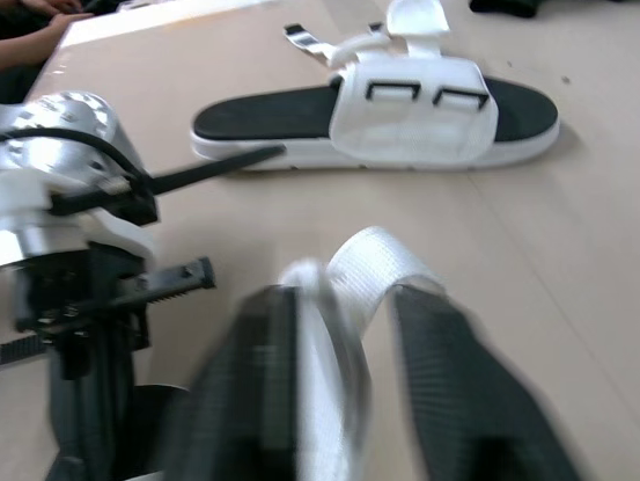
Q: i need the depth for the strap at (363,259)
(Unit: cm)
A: 10.2 cm
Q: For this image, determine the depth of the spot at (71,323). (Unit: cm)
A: 17.8 cm
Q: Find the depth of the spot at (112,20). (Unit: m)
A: 0.673 m
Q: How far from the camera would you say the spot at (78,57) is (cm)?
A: 57.6 cm
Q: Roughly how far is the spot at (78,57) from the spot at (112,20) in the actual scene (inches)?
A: 5.3 in
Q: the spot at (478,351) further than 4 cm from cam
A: yep
